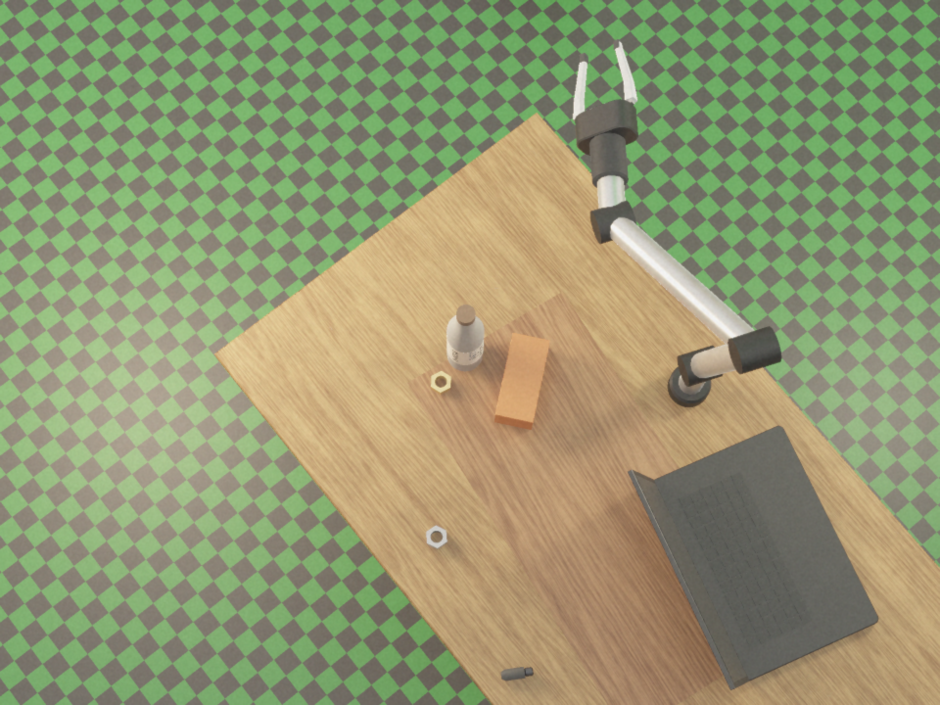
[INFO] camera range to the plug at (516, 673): 8.4 ft
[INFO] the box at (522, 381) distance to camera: 8.7 ft
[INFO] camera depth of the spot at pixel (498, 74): 11.8 ft
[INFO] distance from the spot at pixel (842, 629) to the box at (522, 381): 2.1 ft
